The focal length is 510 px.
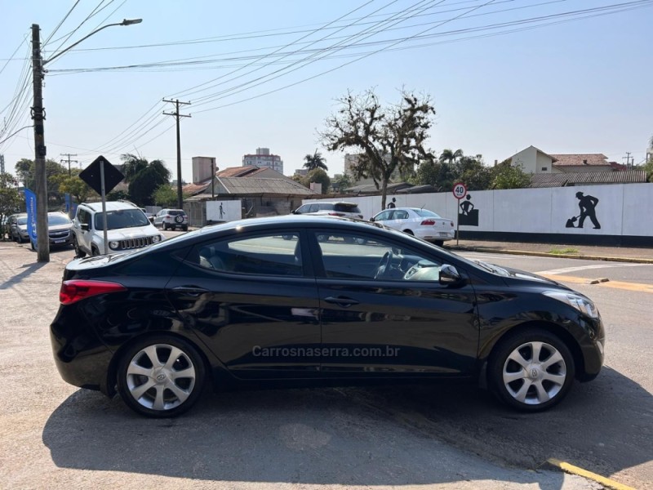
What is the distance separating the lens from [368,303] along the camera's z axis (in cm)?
400

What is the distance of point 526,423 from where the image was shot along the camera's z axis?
398 centimetres

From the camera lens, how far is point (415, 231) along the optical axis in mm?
20297

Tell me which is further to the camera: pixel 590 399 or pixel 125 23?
pixel 125 23

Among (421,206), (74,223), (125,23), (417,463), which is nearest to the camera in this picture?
(417,463)

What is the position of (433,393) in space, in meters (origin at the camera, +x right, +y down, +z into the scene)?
(0.96, 1.33, 4.60)

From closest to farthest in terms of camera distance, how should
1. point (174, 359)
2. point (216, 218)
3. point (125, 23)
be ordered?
point (174, 359) → point (125, 23) → point (216, 218)

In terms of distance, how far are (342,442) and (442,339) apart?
1114 millimetres

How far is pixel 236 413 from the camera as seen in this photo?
4141 mm

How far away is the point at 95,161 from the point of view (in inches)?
447

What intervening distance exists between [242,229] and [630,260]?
48.7 feet

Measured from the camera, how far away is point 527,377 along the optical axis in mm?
4105

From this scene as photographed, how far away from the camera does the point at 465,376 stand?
13.5ft

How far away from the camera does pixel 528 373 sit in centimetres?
411

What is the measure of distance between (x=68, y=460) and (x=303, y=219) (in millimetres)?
2453

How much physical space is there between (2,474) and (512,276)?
4000 millimetres

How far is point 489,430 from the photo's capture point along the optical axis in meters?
3.88

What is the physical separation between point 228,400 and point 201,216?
4584 centimetres

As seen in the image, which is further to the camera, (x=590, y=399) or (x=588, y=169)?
(x=588, y=169)

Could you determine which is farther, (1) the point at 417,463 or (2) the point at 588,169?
(2) the point at 588,169

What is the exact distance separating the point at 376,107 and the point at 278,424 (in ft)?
89.3

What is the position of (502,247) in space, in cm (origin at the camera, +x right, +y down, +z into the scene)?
(714, 8, 2081)

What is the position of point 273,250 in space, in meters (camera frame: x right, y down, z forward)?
(-0.44, 0.04, 4.23)
